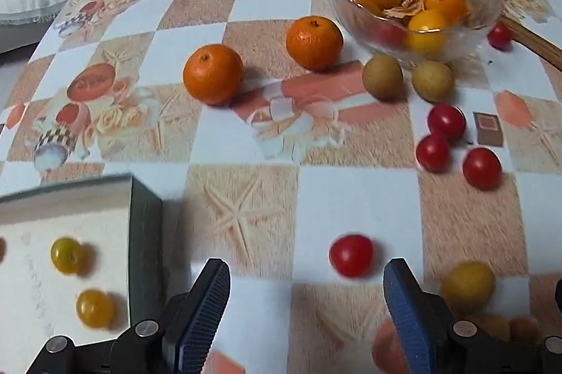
Query: Considering only width, is the lone red cherry tomato at (351, 254) narrow enough to pass between fingers opened to 0.8 centimetres?
a. Yes
b. No
Result: b.
Query: The shallow box at (40, 295) is the target. Which way does the lone red cherry tomato at (351, 254) have to move in the image to reach it, right or left?
a. right
b. left
Result: b.
